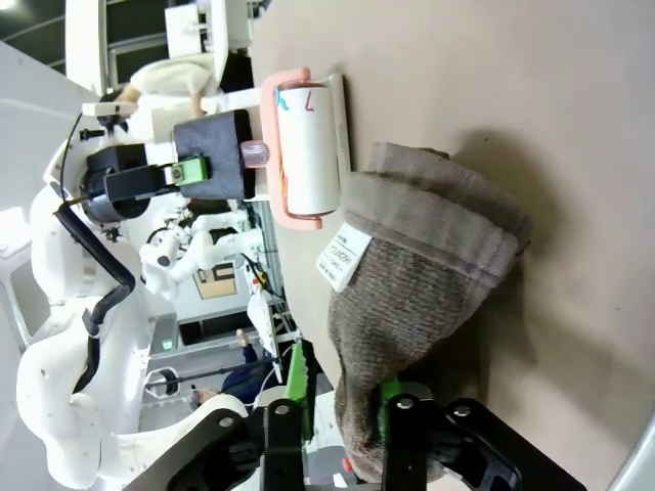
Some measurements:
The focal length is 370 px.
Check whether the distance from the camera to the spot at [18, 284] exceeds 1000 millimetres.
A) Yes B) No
A)
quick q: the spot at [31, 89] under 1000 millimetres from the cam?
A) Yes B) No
B)
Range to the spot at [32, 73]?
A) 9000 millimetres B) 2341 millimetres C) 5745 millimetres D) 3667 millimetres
B)
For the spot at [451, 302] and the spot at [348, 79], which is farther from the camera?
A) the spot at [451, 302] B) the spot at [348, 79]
B)
